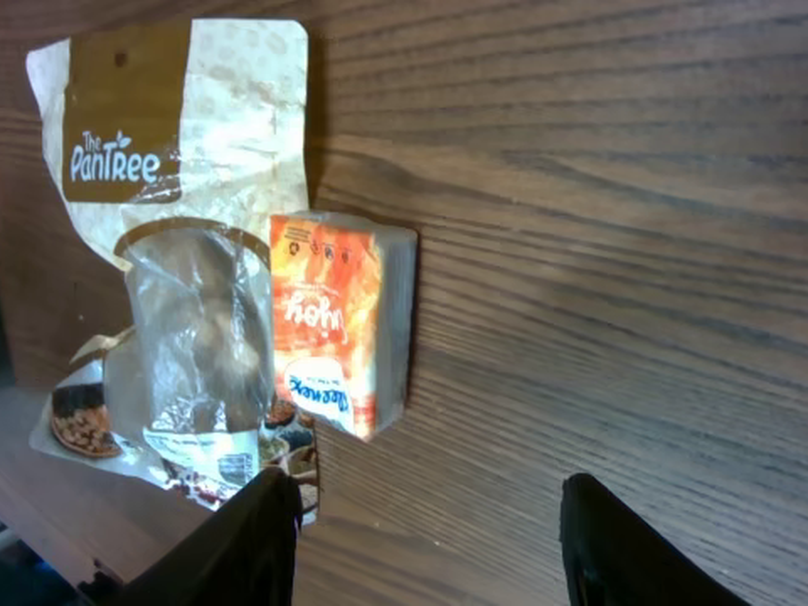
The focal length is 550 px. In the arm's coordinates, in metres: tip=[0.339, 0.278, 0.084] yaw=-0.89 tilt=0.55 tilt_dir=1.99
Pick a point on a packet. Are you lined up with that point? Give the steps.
Packet: pixel (342, 258)
Spot straight below the gripper: (591, 341)
Offset right in the image ≈ -0.076 m
Offset up in the image ≈ 0.022 m
Image right, in the arm's axes = (cos(yaw), sin(yaw)) = (cos(-0.89), sin(-0.89)) = (0.629, -0.777)
Image up, in the arm's axes = (-sin(yaw), cos(yaw)) = (0.777, 0.629)
Move = offset right × image right + offset up × image up = -0.076 × (0.629, -0.777) + 0.022 × (0.777, 0.629) = (-0.031, 0.073) m
Target = tip + move = (0.339, 0.278) + (-0.031, 0.073) = (0.308, 0.351) m
Distance to move = √((-0.031)² + 0.073²) = 0.079 m
Lined up (within 0.02 m)? 0.079 ≥ 0.02, so no
